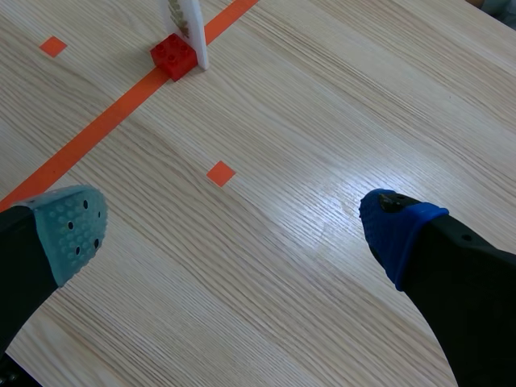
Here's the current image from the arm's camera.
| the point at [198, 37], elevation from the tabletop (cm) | 4.0 |
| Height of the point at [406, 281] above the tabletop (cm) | 18.9 |
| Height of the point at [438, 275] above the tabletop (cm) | 20.5 |
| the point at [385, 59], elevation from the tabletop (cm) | 0.0 |
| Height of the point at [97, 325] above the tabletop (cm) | 0.0 |
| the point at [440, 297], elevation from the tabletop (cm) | 20.3 |
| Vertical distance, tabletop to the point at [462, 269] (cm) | 21.4 |
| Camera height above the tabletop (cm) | 28.1 |
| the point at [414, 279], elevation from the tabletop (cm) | 19.3 |
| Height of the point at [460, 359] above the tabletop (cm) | 20.5 |
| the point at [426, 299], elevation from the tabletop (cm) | 19.7 |
